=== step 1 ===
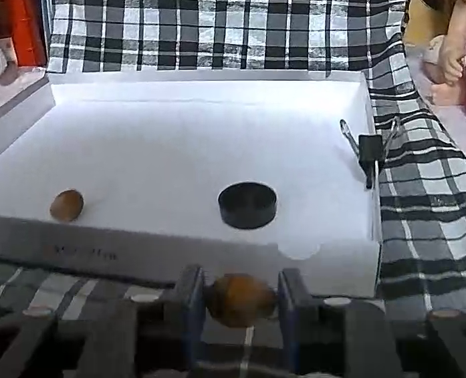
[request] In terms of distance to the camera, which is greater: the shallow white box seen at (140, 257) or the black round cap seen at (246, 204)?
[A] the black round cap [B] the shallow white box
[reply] [A] the black round cap
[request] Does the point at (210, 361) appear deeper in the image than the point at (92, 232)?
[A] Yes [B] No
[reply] [B] No
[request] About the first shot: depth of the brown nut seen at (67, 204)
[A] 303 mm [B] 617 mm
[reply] [A] 303 mm
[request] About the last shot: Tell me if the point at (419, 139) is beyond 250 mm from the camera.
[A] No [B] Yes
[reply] [B] Yes
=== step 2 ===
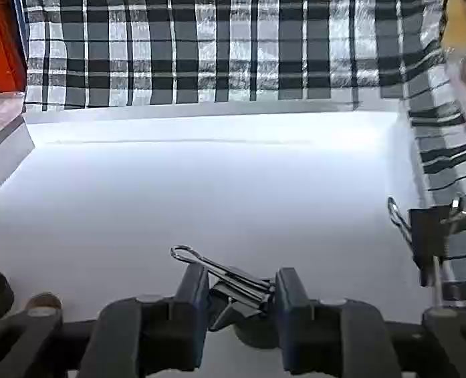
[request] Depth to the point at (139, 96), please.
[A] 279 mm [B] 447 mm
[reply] [B] 447 mm
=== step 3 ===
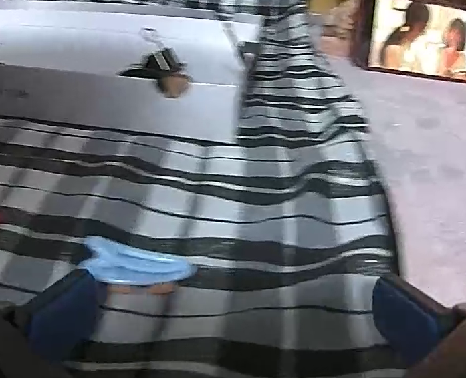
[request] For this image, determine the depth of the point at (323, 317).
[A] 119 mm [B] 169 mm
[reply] [B] 169 mm
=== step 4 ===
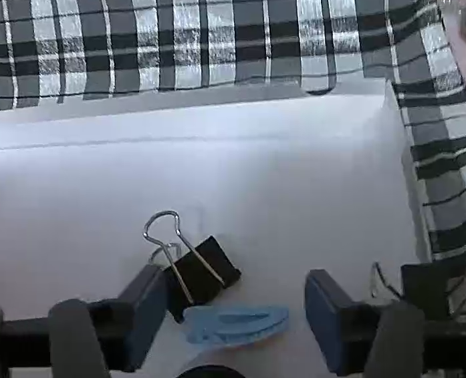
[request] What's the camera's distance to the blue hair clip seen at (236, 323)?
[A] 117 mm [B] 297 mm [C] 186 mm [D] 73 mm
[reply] [C] 186 mm
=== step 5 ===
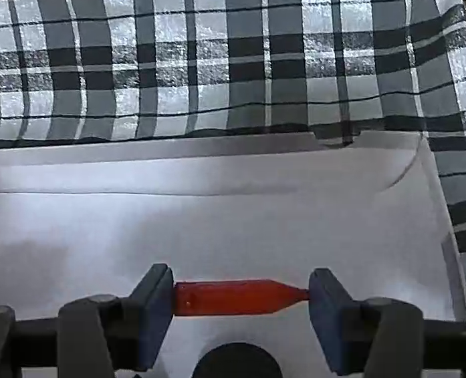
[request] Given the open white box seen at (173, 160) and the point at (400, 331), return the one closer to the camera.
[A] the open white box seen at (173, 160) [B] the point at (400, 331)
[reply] [B] the point at (400, 331)
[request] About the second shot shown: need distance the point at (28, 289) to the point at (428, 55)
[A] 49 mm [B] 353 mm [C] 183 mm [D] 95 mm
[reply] [B] 353 mm
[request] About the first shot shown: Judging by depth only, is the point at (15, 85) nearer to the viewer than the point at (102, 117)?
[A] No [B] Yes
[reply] [A] No
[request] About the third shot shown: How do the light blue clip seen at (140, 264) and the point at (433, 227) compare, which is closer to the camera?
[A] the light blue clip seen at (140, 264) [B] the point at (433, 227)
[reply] [A] the light blue clip seen at (140, 264)
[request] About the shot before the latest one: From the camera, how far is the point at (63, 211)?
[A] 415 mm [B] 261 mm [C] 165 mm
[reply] [B] 261 mm
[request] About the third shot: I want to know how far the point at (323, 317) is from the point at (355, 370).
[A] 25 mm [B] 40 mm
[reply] [A] 25 mm
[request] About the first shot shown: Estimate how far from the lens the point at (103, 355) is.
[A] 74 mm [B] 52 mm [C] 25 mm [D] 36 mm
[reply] [A] 74 mm
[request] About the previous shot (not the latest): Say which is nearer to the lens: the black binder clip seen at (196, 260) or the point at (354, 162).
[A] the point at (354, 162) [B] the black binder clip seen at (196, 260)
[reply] [B] the black binder clip seen at (196, 260)
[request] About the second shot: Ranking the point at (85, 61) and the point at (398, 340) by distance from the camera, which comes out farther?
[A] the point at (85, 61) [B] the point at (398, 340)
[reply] [A] the point at (85, 61)
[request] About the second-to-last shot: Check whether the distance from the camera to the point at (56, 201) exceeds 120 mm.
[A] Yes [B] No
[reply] [A] Yes
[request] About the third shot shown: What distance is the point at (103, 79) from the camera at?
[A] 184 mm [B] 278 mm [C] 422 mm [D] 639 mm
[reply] [B] 278 mm
